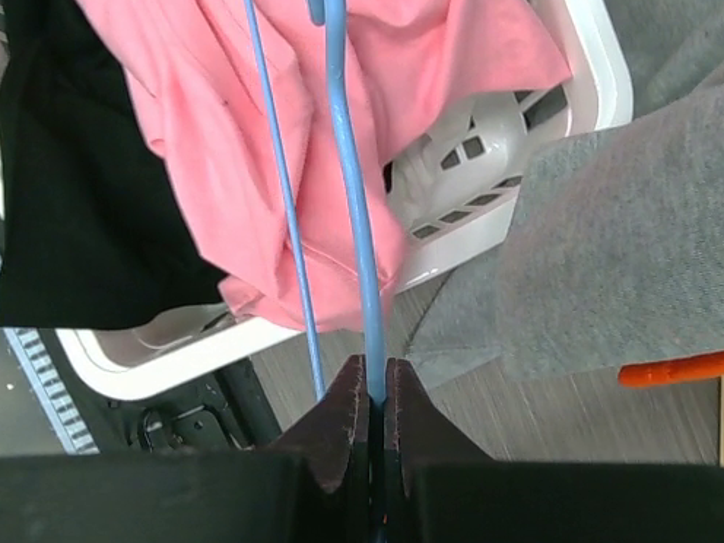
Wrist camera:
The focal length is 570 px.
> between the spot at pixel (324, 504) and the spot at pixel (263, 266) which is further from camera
The spot at pixel (263, 266)
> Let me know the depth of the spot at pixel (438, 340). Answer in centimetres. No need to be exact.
Roughly 42 cm
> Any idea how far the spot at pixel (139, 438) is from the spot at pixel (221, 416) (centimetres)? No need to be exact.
Roughly 6 cm
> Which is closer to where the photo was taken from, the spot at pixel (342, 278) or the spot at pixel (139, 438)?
The spot at pixel (342, 278)
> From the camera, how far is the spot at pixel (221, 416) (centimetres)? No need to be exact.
Roughly 43 cm
